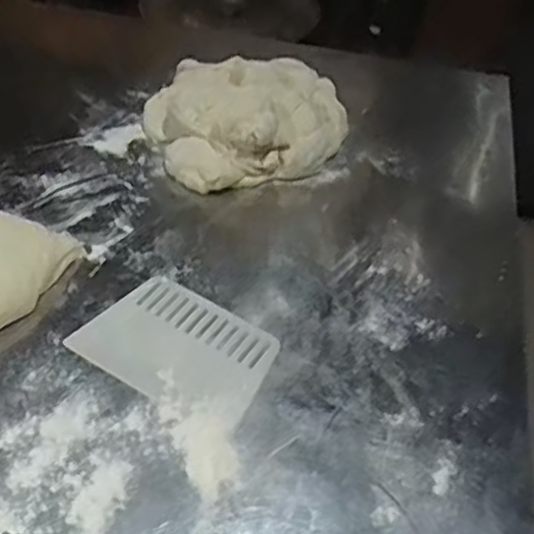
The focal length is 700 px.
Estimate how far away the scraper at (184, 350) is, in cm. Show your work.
Edges: (92, 318), (249, 406)
Real span: about 16.6 cm
Span in the image = sqrt((249 - 92)^2 + (406 - 318)^2) = 180 px
Distance = focal length * real span / span in the image = 700 * 16.6 / 180 = 64.6 cm
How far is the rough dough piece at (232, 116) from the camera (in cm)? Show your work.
Edges: (141, 124), (349, 124)
Real span: about 22.5 cm
Span in the image = 349 - 141 = 208 px
Distance = focal length * real span / span in the image = 700 * 22.5 / 208 = 75.7 cm
